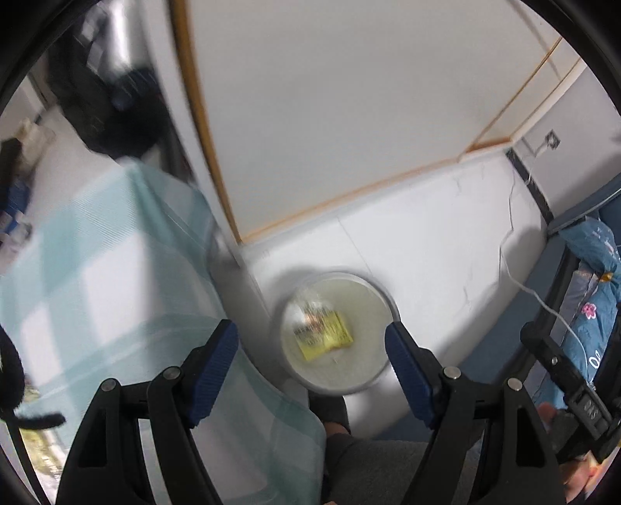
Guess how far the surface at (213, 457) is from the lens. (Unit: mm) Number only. 118
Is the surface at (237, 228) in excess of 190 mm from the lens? Yep
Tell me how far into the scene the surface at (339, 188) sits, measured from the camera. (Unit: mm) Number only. 460
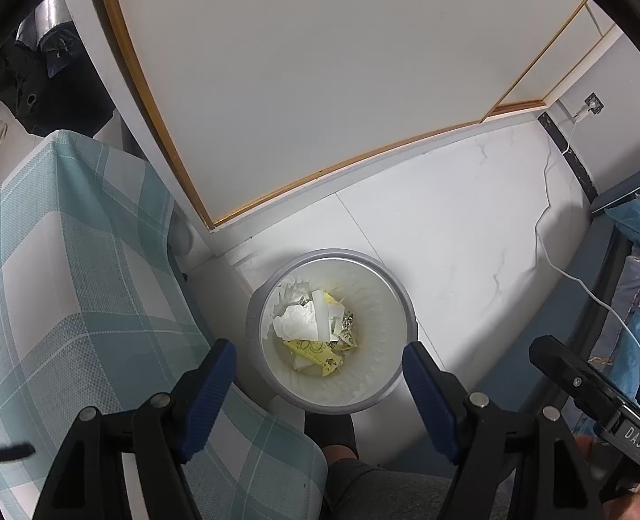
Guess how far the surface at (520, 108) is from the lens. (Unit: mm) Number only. 659
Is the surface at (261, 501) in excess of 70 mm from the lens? Yep
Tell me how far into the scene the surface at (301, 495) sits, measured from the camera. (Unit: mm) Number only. 170
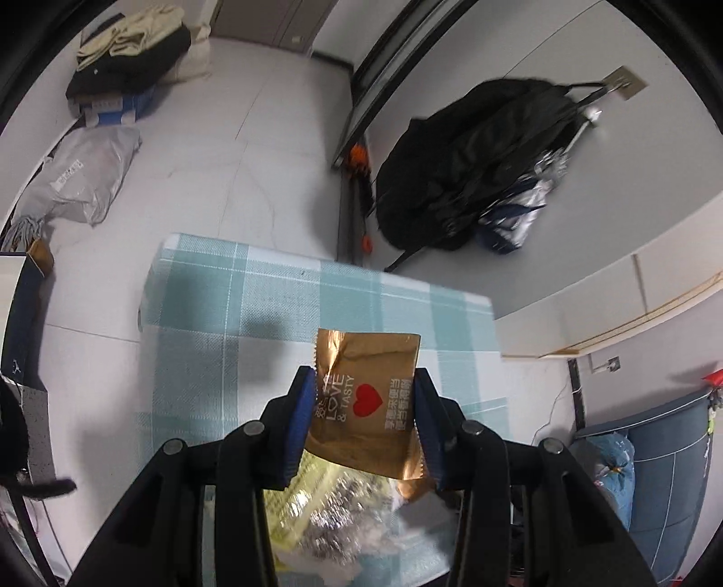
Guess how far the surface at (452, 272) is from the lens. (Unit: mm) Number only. 556
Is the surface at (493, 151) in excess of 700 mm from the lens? Nope
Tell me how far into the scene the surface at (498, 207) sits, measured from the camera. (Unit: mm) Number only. 376
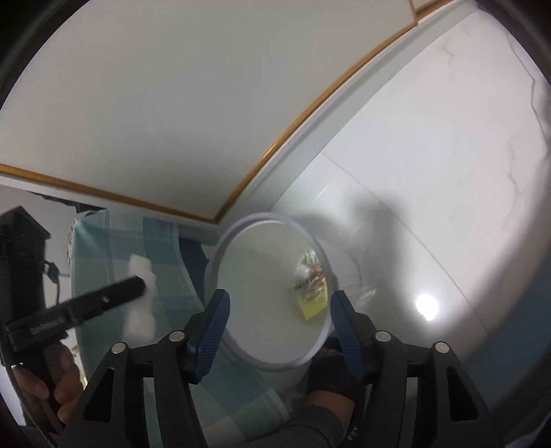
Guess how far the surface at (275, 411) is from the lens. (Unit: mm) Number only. 238
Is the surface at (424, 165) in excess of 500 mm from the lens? Nope
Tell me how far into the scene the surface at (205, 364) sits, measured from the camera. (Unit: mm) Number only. 71
